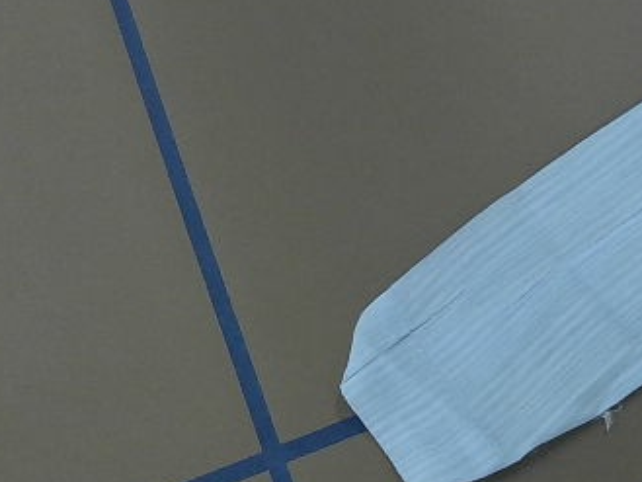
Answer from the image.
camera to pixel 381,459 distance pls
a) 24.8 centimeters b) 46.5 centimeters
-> b) 46.5 centimeters
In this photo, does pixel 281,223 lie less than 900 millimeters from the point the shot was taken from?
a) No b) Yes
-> b) Yes
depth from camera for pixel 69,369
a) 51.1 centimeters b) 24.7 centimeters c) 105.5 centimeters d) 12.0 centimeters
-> a) 51.1 centimeters
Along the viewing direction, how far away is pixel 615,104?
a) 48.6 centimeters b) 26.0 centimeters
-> a) 48.6 centimeters
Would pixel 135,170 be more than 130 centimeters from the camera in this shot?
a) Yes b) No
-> b) No
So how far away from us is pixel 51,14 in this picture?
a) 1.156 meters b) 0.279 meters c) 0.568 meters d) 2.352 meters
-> c) 0.568 meters
